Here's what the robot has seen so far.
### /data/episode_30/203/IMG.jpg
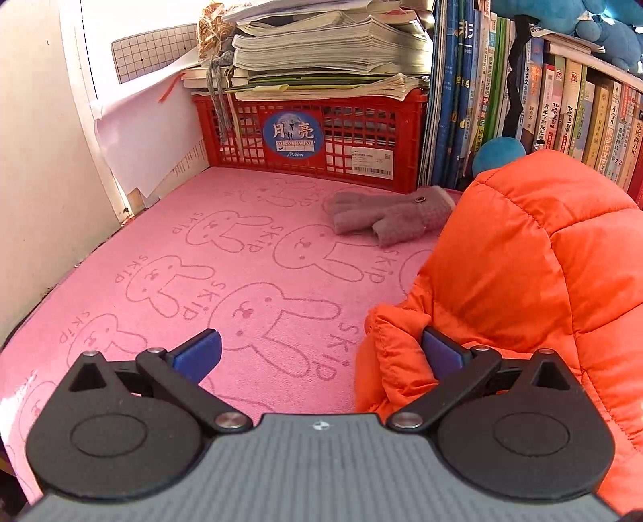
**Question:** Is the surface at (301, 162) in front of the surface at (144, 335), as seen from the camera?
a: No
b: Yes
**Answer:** a

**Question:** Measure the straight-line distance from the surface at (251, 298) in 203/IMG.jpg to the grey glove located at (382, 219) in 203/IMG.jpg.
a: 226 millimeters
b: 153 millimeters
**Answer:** b

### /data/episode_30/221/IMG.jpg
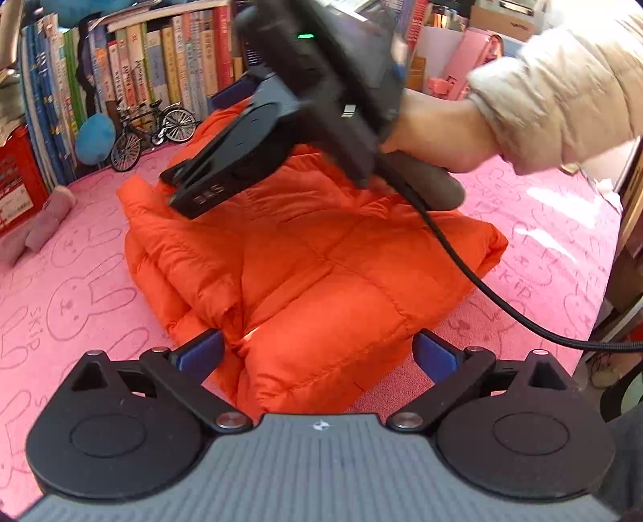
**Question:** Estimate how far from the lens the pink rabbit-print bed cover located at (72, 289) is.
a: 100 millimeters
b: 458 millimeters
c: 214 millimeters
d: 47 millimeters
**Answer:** c

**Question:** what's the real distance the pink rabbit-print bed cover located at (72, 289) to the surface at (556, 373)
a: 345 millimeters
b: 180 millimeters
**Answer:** a

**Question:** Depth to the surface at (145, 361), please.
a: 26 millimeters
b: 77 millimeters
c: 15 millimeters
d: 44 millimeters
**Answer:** b

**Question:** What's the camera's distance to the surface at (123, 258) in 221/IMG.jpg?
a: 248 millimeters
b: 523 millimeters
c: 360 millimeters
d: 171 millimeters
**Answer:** a

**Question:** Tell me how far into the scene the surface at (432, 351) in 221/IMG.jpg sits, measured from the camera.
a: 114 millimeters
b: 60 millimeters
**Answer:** a

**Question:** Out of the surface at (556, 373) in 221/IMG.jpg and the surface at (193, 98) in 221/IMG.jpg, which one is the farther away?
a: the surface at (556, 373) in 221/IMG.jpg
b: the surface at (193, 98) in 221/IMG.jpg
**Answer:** b

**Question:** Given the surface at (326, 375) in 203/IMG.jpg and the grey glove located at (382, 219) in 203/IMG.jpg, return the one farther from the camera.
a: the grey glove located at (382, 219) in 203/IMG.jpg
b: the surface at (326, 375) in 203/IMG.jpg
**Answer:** a

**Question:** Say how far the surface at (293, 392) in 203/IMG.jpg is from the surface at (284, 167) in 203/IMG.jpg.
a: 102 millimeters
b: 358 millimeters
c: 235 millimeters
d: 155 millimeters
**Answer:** b

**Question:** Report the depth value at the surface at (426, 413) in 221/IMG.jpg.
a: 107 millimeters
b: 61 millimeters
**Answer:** b

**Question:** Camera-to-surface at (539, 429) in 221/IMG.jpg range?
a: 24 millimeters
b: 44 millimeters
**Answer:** b

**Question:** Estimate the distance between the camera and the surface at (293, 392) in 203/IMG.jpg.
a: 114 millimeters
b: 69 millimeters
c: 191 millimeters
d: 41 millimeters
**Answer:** c

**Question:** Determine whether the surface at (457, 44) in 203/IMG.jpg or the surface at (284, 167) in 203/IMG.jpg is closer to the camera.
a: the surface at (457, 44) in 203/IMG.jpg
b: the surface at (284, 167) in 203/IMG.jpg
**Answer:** a

